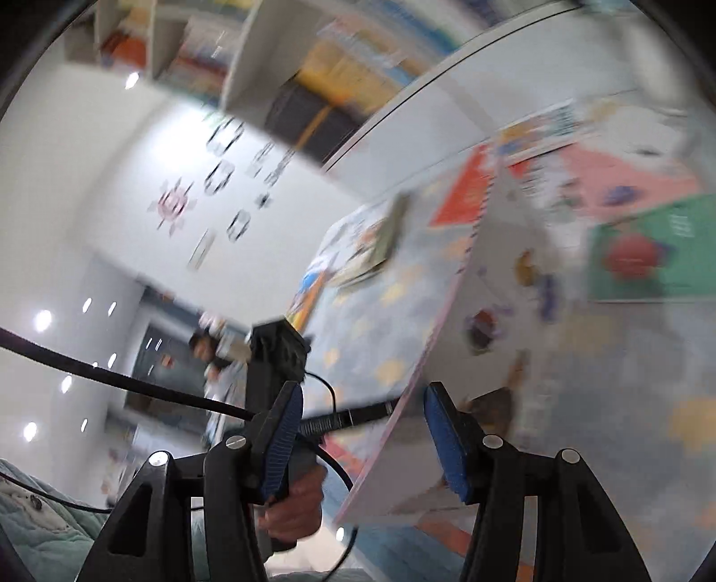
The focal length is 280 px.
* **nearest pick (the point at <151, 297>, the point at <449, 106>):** the point at <449, 106>
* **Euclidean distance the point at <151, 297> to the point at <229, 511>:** 475.6 centimeters
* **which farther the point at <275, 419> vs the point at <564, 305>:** the point at <564, 305>
